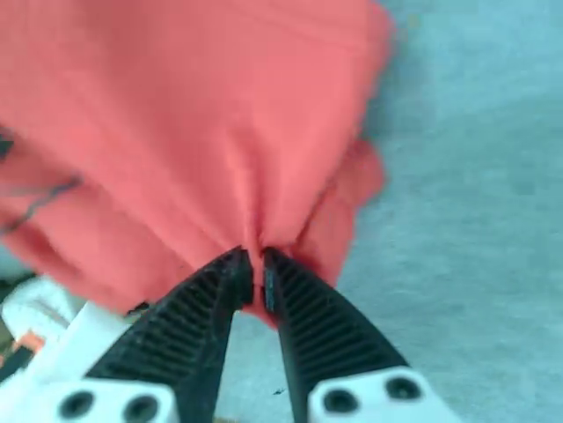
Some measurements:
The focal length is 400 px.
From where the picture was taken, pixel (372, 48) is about 13.7 cm away.
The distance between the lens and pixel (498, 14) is 13.0 cm.
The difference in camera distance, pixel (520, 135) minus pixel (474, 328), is -5.6 cm.
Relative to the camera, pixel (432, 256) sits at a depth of 18.5 cm.
